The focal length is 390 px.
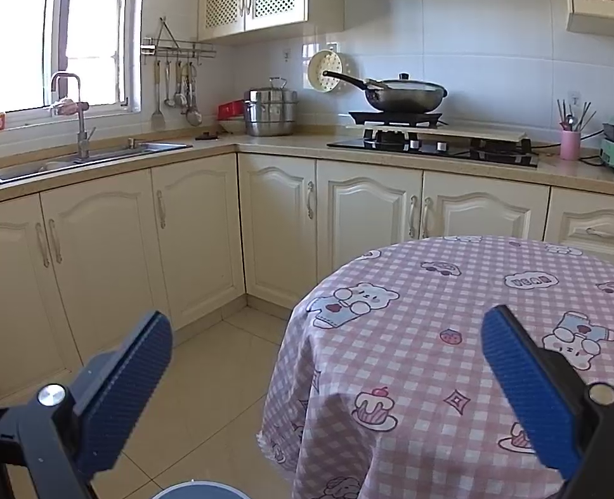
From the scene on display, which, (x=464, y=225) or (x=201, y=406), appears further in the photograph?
(x=201, y=406)

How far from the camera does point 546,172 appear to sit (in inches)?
38.07

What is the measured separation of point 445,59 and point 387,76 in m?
0.302

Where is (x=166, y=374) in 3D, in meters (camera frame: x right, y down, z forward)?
(-0.546, 0.497, 1.404)

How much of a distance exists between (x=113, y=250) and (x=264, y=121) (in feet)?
3.327

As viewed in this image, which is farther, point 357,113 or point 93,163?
point 357,113

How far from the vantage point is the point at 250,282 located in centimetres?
183.7

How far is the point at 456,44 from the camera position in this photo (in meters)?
1.459

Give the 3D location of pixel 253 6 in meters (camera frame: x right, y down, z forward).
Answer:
(-0.282, -1.195, 1.650)

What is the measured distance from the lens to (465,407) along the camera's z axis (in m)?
0.318

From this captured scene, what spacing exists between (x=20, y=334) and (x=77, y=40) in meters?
1.436

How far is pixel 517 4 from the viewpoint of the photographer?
1234 millimetres

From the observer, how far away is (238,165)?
5.399ft

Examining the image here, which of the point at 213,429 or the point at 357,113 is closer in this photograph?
the point at 213,429

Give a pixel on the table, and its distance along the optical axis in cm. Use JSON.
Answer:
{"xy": [449, 350], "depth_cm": 40.4}

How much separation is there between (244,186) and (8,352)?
46.06 inches

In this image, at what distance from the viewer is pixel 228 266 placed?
1.734m

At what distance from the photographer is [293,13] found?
1.536 m
